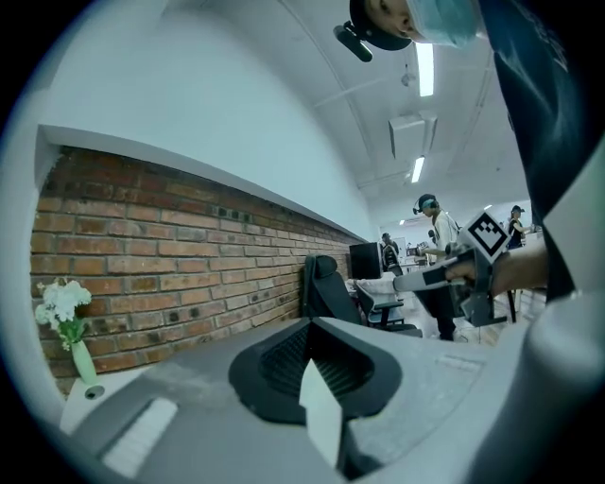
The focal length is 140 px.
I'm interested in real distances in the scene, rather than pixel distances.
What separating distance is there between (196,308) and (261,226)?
20.23 inches

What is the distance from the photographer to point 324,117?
1768 millimetres

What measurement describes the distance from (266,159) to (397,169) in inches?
158.62

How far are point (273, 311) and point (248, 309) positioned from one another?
17.4 cm

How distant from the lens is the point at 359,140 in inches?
88.41

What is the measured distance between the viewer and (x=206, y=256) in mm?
500

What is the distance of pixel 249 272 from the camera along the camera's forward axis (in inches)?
26.07

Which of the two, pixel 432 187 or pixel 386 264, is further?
pixel 432 187

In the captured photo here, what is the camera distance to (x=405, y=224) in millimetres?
4302

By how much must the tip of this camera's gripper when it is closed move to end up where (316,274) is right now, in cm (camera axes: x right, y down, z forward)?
(5.4, 13.2, 79.7)

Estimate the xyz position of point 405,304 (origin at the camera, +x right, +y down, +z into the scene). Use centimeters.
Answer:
(205.9, 123.5, 251.3)

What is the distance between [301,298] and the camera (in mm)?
976

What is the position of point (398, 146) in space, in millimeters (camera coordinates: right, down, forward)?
(1575, -1718, 1897)

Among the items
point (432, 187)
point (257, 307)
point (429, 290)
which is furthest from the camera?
point (432, 187)

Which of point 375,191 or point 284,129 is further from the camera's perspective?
point 375,191

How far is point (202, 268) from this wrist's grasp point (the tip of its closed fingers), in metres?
0.554

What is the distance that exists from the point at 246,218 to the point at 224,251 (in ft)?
0.691

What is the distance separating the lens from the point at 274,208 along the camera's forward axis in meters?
0.885

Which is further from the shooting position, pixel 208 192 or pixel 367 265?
pixel 367 265

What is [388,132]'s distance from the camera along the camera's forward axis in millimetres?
2080

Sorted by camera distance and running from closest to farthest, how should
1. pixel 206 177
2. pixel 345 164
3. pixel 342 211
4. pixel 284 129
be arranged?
pixel 206 177
pixel 284 129
pixel 342 211
pixel 345 164

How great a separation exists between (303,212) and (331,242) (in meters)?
0.690

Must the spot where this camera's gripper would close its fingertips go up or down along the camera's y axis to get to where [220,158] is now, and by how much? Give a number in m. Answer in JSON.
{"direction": "up", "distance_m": 0.385}

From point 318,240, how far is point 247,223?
77.0 centimetres

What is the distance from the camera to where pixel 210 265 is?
50.8 centimetres

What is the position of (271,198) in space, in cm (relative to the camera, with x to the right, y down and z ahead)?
(-19.3, -26.1, 75.6)

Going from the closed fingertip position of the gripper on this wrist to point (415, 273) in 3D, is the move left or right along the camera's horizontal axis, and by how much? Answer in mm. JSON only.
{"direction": "right", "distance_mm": 156}
